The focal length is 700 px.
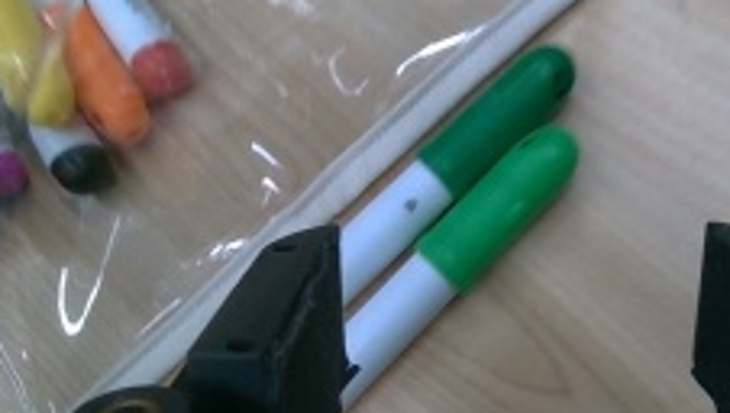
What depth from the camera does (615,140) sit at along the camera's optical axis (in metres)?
0.177

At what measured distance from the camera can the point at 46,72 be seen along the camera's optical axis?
20.5 cm

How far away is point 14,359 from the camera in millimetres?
204

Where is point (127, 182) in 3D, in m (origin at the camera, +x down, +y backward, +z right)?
(-0.007, -0.210, -0.066)

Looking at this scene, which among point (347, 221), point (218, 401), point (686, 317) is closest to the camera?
point (218, 401)

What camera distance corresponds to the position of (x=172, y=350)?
7.36 inches

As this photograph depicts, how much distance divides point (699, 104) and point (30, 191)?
0.621 ft

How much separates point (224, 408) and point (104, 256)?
14.5 centimetres

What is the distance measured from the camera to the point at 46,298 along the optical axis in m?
0.207

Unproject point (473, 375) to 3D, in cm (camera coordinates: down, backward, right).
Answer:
(4.2, -17.0, 2.7)

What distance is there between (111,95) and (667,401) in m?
0.165

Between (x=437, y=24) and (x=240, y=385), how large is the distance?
0.150 m

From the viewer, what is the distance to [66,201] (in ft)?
0.702

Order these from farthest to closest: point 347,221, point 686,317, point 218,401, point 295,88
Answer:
1. point 295,88
2. point 347,221
3. point 686,317
4. point 218,401

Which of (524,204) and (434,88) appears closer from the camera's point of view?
(524,204)

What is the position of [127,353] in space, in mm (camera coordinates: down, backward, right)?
(39, -192, -61)

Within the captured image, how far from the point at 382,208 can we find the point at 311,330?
0.294ft

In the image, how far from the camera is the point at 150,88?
0.206 meters

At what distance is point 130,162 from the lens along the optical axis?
0.695 feet

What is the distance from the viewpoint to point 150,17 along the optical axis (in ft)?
0.690

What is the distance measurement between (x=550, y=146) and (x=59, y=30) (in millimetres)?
141

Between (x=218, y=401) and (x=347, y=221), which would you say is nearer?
(x=218, y=401)

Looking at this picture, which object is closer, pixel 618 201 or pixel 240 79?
pixel 618 201
